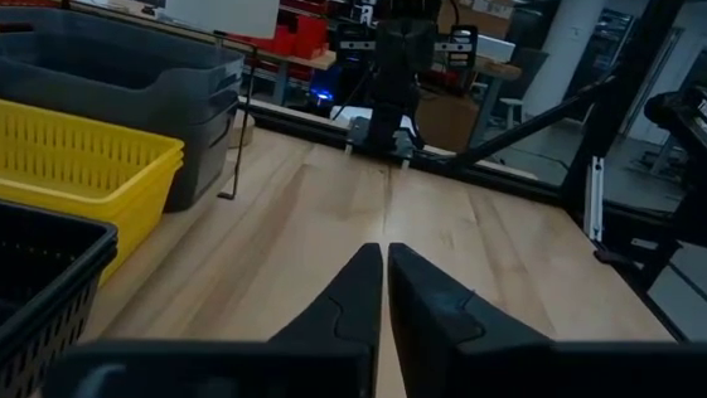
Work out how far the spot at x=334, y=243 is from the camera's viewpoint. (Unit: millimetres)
Around 462mm.
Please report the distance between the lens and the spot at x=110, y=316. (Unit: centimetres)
Around 25.0cm.
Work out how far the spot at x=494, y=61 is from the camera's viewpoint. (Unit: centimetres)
Around 245.6cm.
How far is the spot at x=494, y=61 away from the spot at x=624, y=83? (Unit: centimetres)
Around 190.9cm.
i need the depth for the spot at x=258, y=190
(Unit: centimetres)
Around 53.6cm.
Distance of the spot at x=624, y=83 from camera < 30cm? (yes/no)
No.
